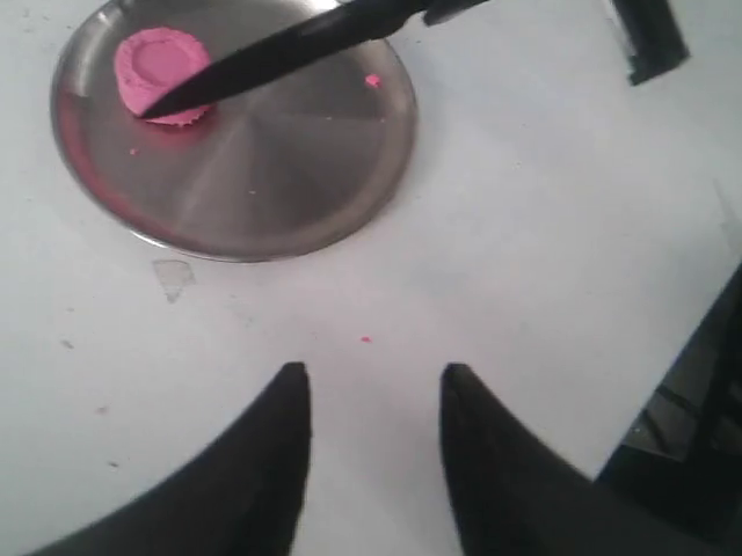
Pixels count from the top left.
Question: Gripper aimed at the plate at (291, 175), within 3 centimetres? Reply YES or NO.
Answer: NO

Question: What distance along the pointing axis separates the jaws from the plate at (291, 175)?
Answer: 311 millimetres

